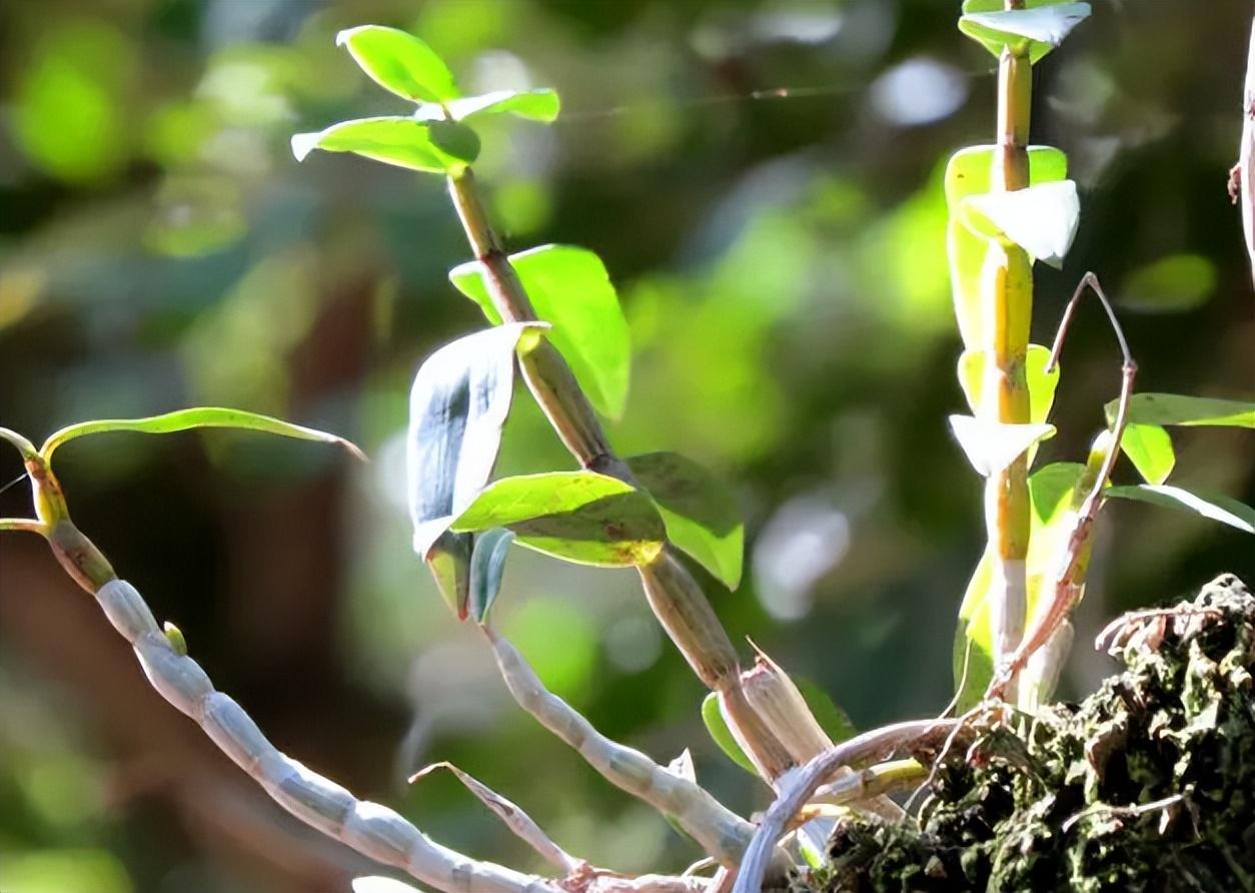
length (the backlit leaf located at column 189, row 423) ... 0.05 m
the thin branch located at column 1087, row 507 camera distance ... 0.31 m
